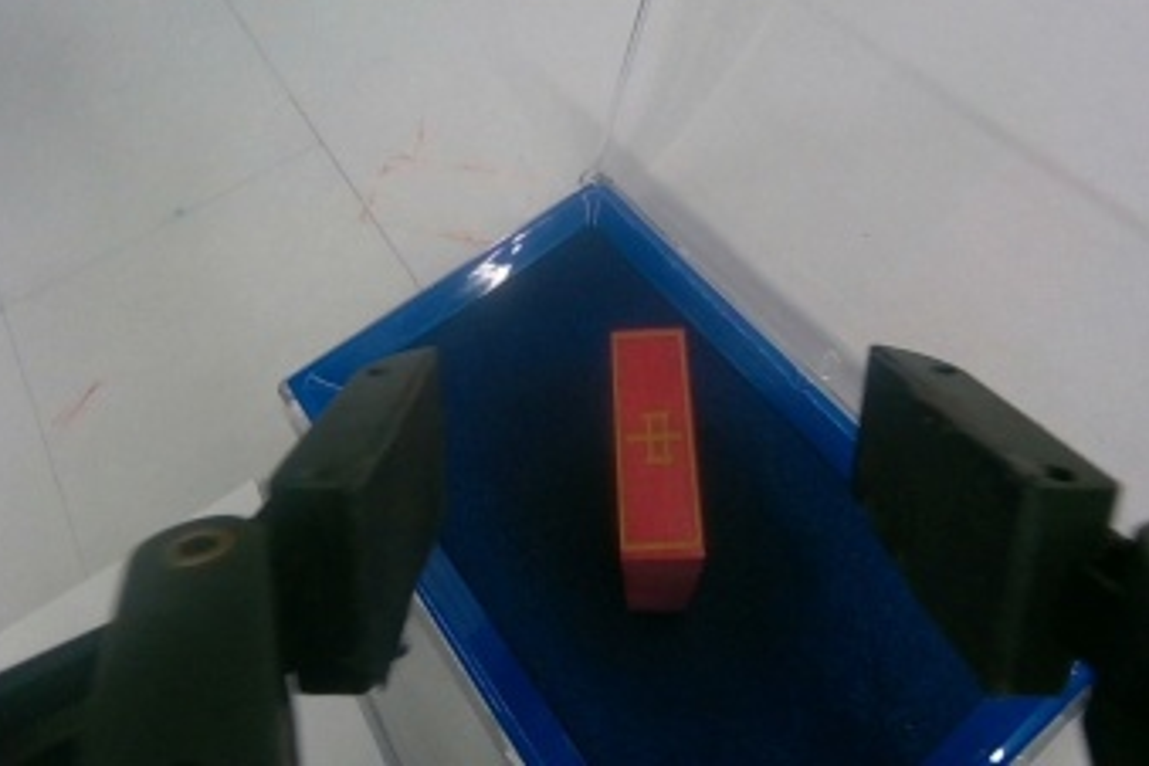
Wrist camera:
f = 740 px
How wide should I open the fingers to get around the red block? 10mm
